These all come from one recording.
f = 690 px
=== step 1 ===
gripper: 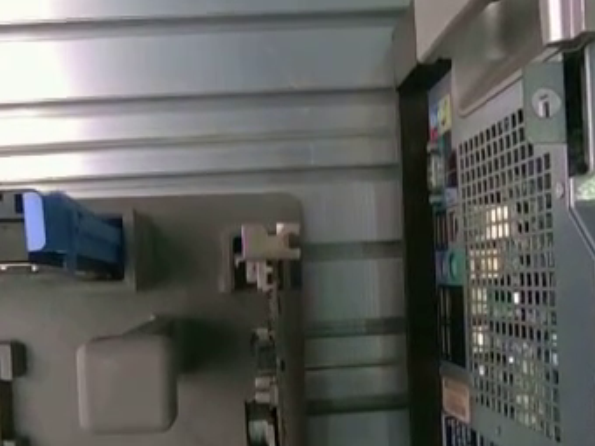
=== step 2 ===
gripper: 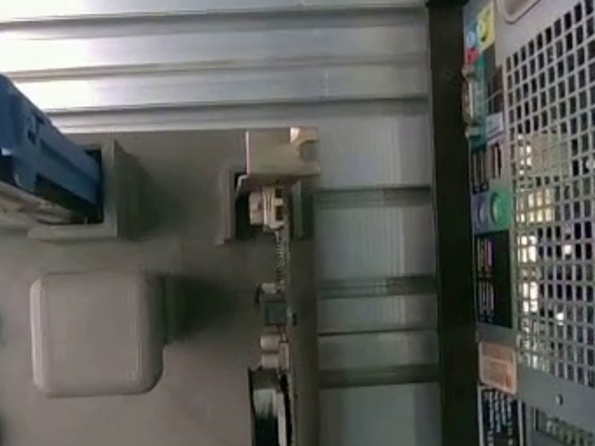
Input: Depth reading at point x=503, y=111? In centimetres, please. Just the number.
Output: 26.3
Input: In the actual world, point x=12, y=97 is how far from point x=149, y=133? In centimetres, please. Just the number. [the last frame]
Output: 14.9
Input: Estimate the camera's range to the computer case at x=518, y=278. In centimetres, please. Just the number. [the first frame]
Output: 24.7
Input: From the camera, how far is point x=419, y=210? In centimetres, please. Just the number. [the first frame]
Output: 34.4
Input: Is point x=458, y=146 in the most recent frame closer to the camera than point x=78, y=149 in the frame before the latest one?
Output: yes
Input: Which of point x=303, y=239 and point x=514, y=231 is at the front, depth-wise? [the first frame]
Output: point x=514, y=231
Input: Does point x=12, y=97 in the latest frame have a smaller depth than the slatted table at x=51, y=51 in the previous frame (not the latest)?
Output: yes
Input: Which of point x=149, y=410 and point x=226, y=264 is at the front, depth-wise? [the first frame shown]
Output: point x=149, y=410
